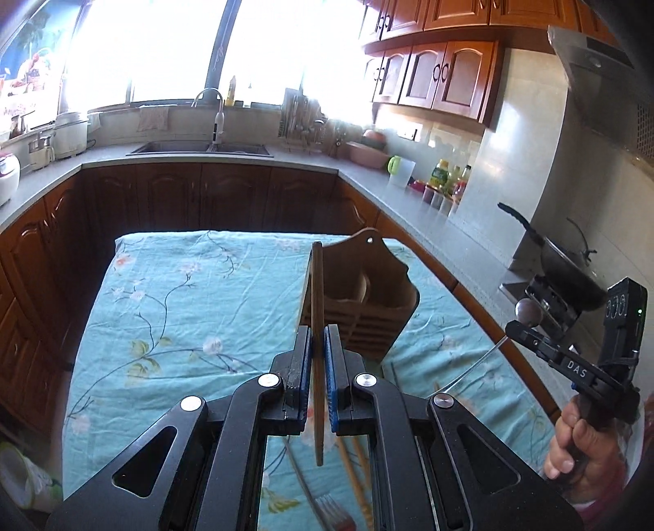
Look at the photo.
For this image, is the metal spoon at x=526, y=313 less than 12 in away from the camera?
Yes.

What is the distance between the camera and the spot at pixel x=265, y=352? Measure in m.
0.344 m.

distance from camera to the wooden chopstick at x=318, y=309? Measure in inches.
5.2 in.

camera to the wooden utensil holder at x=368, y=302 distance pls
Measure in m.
0.304 m.

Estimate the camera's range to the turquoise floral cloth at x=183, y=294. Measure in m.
0.395 m.

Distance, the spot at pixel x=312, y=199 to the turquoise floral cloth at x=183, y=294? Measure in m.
1.059 m.

